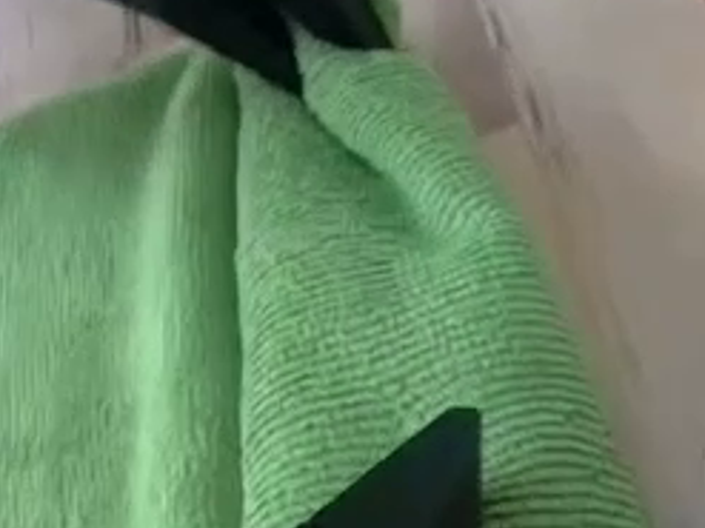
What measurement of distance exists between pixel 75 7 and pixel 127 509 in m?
0.14

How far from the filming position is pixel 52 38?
0.25m

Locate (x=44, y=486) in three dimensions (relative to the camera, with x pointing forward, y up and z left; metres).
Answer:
(0.172, -0.039, 0.053)

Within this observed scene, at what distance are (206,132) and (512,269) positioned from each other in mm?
87

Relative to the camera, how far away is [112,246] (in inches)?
7.74

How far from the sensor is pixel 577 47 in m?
0.18

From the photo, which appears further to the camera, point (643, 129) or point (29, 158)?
point (29, 158)

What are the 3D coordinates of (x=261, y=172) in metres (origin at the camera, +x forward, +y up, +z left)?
(0.172, 0.016, 0.015)

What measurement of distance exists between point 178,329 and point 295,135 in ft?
0.13

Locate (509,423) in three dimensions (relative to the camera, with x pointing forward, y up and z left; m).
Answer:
(0.119, -0.021, -0.021)

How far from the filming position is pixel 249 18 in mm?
177

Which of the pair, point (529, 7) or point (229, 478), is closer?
point (229, 478)

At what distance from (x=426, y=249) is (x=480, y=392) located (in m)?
0.03

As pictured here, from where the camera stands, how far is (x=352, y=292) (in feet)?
0.47

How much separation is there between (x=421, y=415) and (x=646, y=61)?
0.09m

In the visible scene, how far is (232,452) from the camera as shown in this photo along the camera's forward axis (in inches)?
6.08

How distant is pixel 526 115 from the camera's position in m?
0.18

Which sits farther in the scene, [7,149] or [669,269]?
[7,149]

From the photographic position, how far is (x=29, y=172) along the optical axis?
216mm

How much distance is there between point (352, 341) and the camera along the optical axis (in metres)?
0.14

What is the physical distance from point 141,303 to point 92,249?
0.02m
